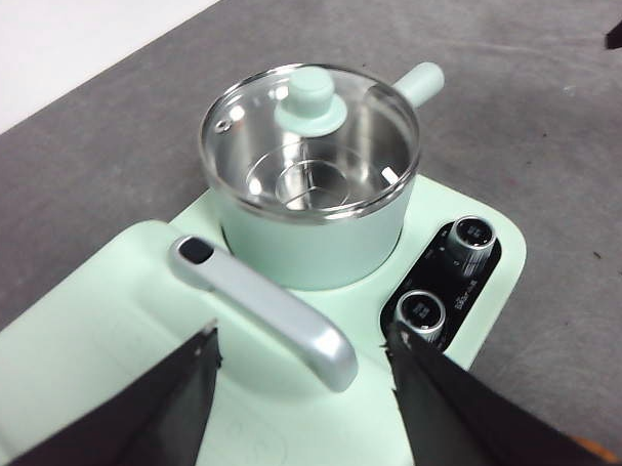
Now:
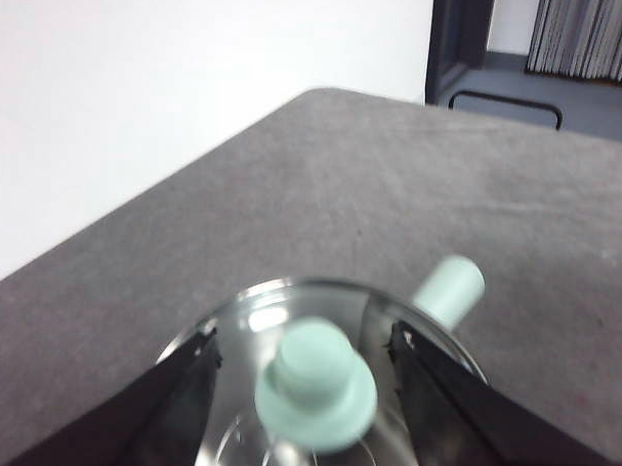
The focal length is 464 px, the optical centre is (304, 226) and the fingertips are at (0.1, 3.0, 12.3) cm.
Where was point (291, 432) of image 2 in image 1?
[294, 126]
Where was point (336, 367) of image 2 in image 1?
[323, 90]
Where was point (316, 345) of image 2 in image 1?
[313, 78]
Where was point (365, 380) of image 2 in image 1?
[340, 106]
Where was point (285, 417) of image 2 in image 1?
[291, 120]
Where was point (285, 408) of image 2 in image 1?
[292, 116]
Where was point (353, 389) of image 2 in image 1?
[332, 108]
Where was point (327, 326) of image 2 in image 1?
[322, 70]
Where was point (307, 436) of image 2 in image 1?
[303, 129]
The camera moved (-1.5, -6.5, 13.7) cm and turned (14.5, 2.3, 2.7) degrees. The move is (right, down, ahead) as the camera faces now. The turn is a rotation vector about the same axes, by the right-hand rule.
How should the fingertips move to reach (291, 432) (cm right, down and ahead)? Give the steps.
In image 1: (294, 126)
Lens distortion: small
Corrected for the turn = (294, 126) rotated by (-14.5, -2.3, -2.7) degrees = (274, 246)
Parallax in y = 246 - 432 = -186 px
Pixels from centre = 246 - 226 = 20 px
Depth = (focal length · move down - pixels from centre · move ahead) / parallax = (464 · (-6.5) - 20 · 13.7) / (-186) = (-3016 - 274) / (-186) = -3290 / (-186) = 17.7 cm
Right of the camera = (x - centre x) · depth / focal length = (291 - 304) · 17.7 / 464 = -0.5 cm
Down from the camera = (y - centre y) · depth / focal length = (432 - 226) · 17.7 / 464 = 7.9 cm
Offset = (right, down, depth) - fingertips = (-0.5, 7.9, 17.7) - (0.1, 3.0, 12.3) = (-0.6, 4.9, 5.4) cm
Is that point where the fingertips would close? no
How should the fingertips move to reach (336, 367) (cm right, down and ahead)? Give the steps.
In image 1: (323, 90)
Lens distortion: small
Corrected for the turn = (323, 90) rotated by (-14.5, -2.3, -2.7) degrees = (300, 211)
Parallax in y = 211 - 367 = -156 px
Pixels from centre = 211 - 226 = -15 px
Depth = (focal length · move down - pixels from centre · move ahead) / parallax = (464 · (-6.5) - (-15) · 13.7) / (-156) = (-3016 - (-205.5)) / (-156) = -2810.5 / (-156) = 18.0 cm
Right of the camera = (x - centre x) · depth / focal length = (336 - 304) · 18.0 / 464 = 1.2 cm
Down from the camera = (y - centre y) · depth / focal length = (367 - 226) · 18.0 / 464 = 5.5 cm
Offset = (right, down, depth) - fingertips = (1.2, 5.5, 18.0) - (0.1, 3.0, 12.3) = (1.1, 2.5, 5.7) cm
Is that point where the fingertips would close? no
